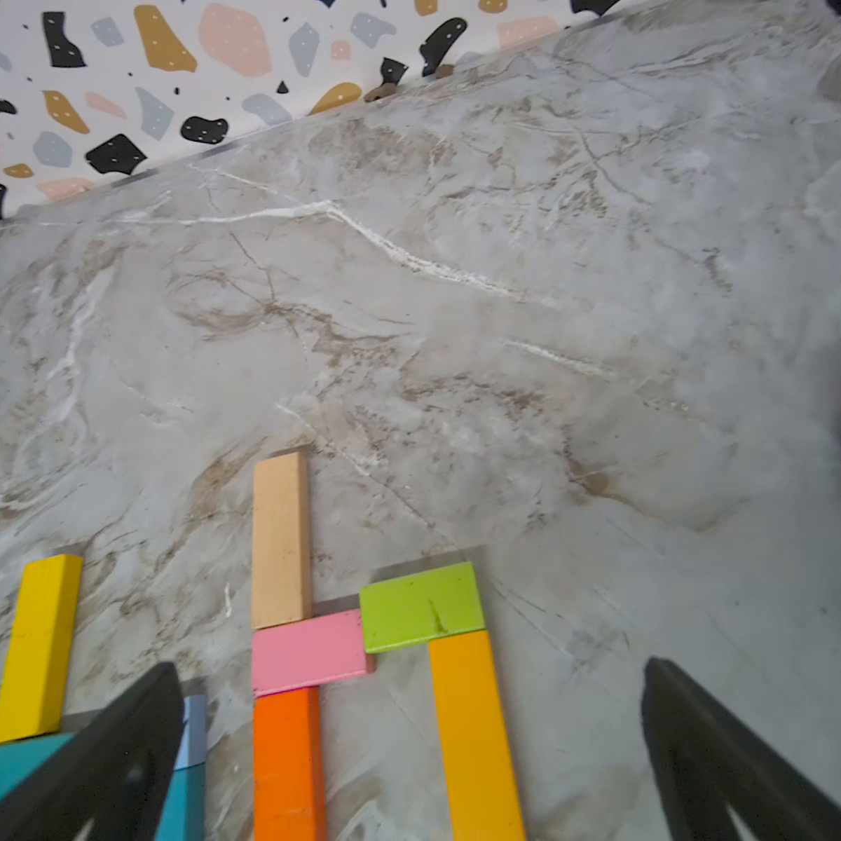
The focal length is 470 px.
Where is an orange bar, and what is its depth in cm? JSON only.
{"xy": [286, 720], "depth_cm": 22.5}
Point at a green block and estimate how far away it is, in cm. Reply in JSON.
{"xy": [418, 608], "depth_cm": 23.4}
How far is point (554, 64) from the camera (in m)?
0.405
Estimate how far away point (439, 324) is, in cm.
31.9
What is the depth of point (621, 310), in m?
0.293
